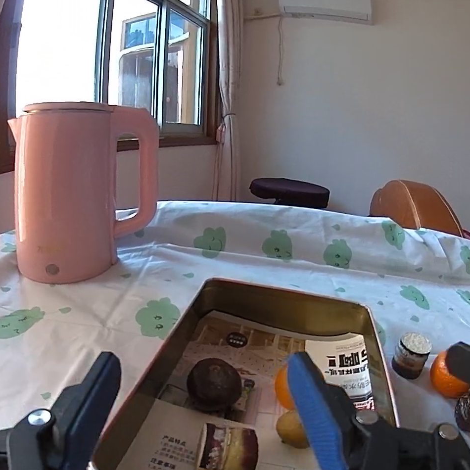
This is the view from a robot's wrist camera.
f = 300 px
[request] If a report wrongly lists one of the pink kettle or the dark round fruit seen at 212,381 as the smaller, which one does it list?
[reply] the pink kettle
[request] If a slot were cut just big enough for the dark round fruit seen at 212,381 to pass through lying flat, could the pink kettle also pass through it?
[reply] no
[request] Turned a quarter turn clockwise, would the dark round fruit seen at 212,381 sit above the pink kettle in the picture?
[reply] no
[request] Which direction should the pink kettle be pushed, away from the camera or toward the camera, so it ends up the same distance from the lens as the dark round fruit seen at 212,381?
[reply] toward the camera
[request] Turn this picture upside down. Is the pink kettle then on the right or left of the dark round fruit seen at 212,381?
[reply] right
[request] If the camera faces along -z, as in OpenGL, which would have the larger z coordinate, the dark round fruit seen at 212,381 or the pink kettle?
[reply] the dark round fruit
